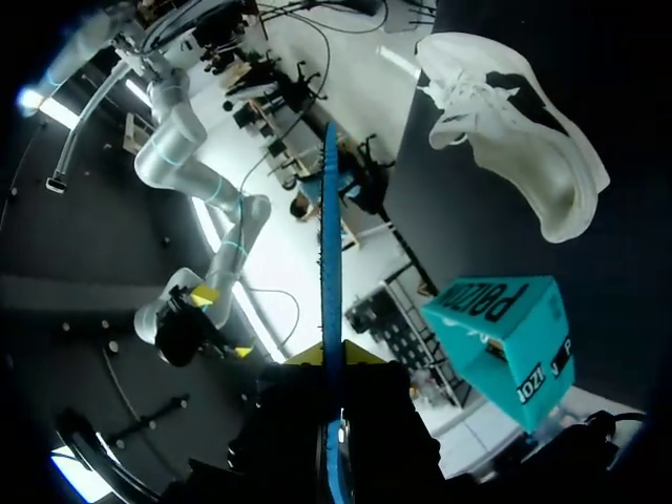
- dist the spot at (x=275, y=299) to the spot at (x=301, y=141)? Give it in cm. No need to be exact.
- 275cm or so.
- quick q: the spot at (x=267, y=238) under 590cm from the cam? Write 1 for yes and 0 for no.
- 1
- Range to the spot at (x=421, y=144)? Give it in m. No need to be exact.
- Estimated at 0.41m.
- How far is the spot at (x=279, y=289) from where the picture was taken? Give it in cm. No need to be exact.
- Estimated at 330cm.
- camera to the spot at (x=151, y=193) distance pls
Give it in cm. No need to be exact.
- It's 301cm away.
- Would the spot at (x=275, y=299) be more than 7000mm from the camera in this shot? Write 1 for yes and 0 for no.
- 0
